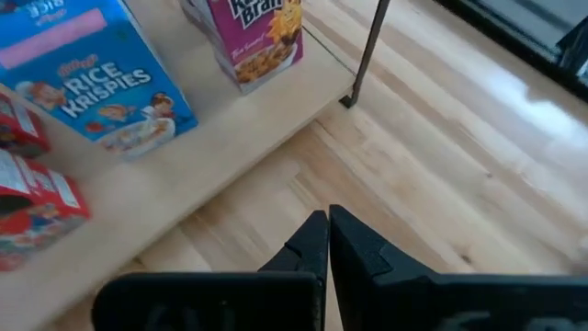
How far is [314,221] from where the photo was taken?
0.294 feet

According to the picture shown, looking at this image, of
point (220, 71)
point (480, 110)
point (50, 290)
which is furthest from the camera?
point (480, 110)

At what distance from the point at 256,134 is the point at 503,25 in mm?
324

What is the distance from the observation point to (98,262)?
9.37 inches

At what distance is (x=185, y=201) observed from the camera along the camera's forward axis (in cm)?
25.4

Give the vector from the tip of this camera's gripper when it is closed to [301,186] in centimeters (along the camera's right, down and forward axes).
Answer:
(-0.8, 0.1, 19.5)

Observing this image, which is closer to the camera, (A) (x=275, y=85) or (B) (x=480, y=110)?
(A) (x=275, y=85)

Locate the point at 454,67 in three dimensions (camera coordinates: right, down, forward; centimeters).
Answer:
(18.2, -11.7, 34.8)

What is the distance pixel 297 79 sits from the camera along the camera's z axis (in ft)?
0.959

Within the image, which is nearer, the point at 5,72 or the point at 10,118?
the point at 5,72

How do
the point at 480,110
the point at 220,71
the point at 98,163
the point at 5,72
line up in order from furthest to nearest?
the point at 480,110
the point at 220,71
the point at 98,163
the point at 5,72

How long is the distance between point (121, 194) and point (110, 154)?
0.041 metres

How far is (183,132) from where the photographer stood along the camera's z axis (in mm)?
272

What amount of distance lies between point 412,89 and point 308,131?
13.1 centimetres

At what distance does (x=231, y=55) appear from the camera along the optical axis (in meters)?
0.235

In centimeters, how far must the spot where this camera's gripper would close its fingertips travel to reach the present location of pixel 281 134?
17.3

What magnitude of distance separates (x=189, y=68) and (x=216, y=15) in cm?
11.4

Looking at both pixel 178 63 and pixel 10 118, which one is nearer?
pixel 10 118

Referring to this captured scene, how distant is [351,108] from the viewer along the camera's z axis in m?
0.333

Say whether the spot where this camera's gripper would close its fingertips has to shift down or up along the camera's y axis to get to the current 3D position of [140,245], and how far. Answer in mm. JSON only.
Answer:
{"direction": "down", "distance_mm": 46}

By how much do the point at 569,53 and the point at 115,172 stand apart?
477 mm

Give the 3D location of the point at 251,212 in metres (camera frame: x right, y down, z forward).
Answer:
(-0.047, 0.045, 0.296)

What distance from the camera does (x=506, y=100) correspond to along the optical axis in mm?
332

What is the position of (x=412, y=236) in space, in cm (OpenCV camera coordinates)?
(10.8, 6.7, 28.6)

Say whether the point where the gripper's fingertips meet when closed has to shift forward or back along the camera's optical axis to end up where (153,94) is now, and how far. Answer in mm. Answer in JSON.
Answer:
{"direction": "forward", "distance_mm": 108}

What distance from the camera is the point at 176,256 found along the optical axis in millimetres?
282

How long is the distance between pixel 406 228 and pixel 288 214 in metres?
0.115
